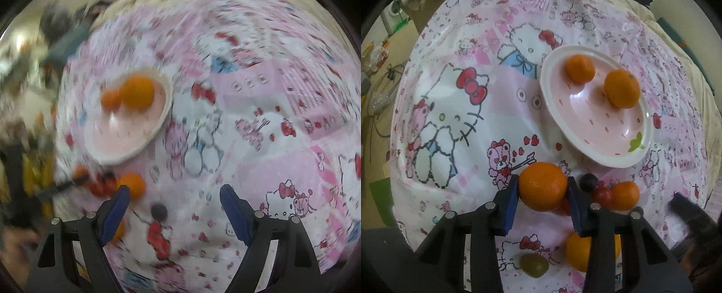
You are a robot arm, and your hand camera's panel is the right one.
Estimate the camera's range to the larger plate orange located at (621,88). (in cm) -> about 15.9 cm
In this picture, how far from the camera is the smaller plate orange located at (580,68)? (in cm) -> about 16.0 cm
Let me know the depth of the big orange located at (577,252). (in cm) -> about 10.7 cm
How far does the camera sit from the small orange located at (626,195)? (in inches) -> about 5.3 in
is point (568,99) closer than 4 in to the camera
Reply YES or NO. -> NO
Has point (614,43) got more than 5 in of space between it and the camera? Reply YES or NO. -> YES
